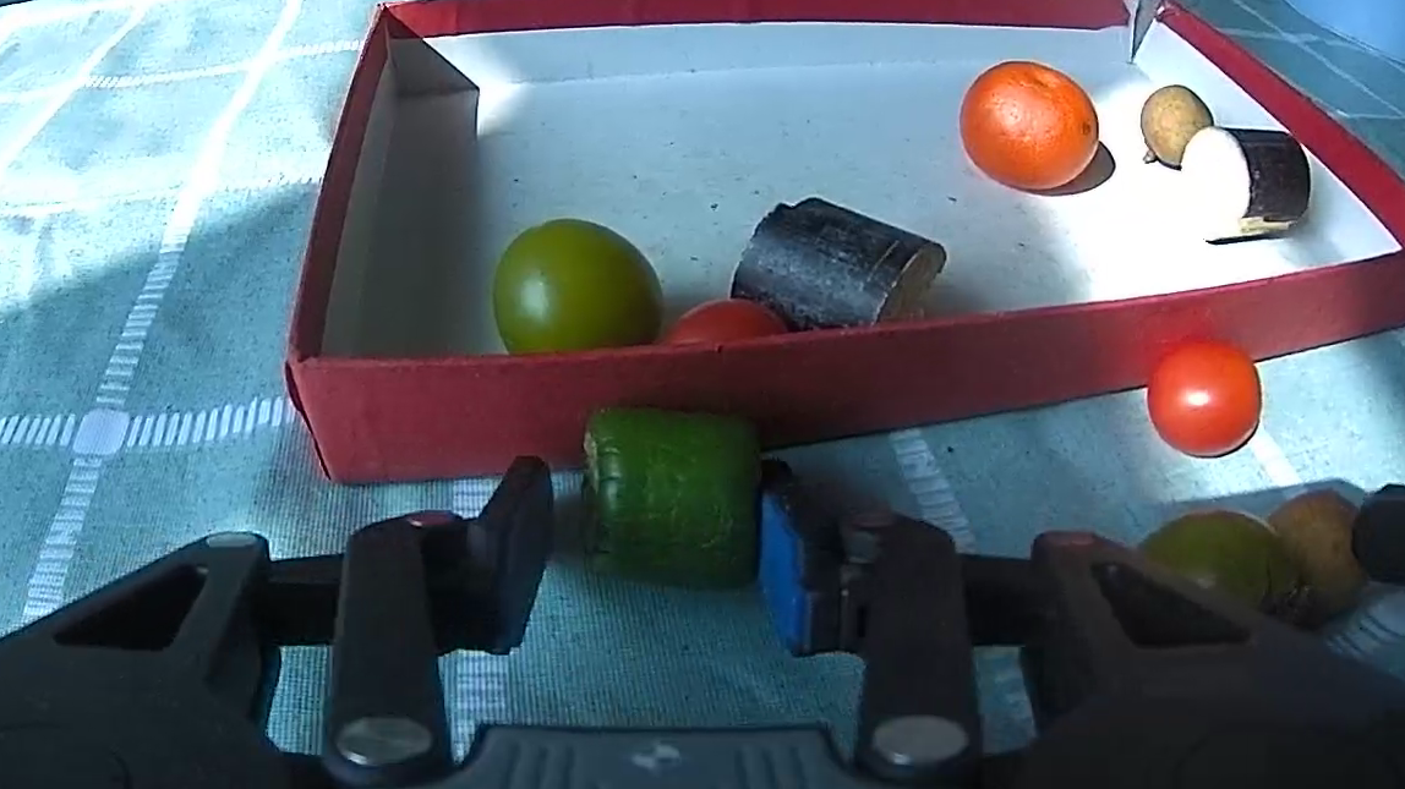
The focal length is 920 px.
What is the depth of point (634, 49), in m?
0.322
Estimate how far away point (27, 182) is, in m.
0.266
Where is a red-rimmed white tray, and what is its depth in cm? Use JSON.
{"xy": [662, 114], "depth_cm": 30.2}
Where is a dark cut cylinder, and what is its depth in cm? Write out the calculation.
Position in the image: (818, 263)
Endpoints: (749, 242), (922, 307)
Size in pixels = √((922 − 749)² + (307 − 242)²) = 185 px
True size ≈ 3.9 cm
Depth = focal length × true size / size in pixels = 920 × 3.9 / 185 = 19.4 cm
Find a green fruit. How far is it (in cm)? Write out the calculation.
Position in the image: (573, 285)
Endpoints: (494, 289), (656, 279)
Size in pixels = √((656 − 494)² + (289 − 279)²) = 162 px
True size ≈ 3.3 cm
Depth = focal length × true size / size in pixels = 920 × 3.3 / 162 = 18.7 cm
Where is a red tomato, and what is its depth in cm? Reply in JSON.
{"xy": [1206, 396], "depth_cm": 17.2}
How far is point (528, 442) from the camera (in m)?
0.167
